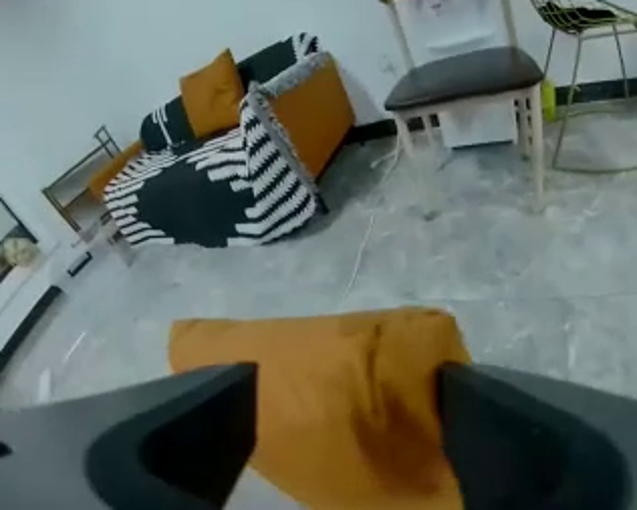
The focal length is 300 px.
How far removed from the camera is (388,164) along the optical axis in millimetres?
1266

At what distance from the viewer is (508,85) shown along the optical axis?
1.713 ft

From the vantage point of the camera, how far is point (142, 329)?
1.249m

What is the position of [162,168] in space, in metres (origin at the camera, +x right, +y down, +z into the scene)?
(-0.869, -0.457, 1.531)

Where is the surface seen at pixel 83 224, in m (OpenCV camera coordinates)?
(-1.990, -0.199, 2.227)

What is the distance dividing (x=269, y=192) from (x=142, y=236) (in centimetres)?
130.7

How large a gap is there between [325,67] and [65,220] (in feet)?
7.791

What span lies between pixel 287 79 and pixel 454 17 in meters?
0.626

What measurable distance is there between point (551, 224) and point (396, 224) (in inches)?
18.89

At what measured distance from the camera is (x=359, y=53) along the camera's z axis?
1190mm

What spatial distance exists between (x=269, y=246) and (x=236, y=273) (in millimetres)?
169

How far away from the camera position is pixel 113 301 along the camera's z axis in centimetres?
156.9

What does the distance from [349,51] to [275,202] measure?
0.820 meters

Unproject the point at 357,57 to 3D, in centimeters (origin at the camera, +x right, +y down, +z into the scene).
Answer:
(17.3, -91.5, 120.9)

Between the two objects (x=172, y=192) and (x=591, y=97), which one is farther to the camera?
(x=172, y=192)

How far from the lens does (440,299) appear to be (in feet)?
2.393

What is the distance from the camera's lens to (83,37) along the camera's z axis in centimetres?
160.2

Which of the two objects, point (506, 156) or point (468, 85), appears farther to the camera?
point (506, 156)

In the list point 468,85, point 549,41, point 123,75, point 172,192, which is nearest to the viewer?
point 468,85

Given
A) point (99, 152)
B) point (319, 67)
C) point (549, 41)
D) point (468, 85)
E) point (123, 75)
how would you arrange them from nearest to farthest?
point (468, 85) < point (549, 41) < point (319, 67) < point (123, 75) < point (99, 152)

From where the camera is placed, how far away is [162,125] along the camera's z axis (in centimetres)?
193.9

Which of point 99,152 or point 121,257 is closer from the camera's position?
point 121,257

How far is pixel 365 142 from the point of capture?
151.9 cm
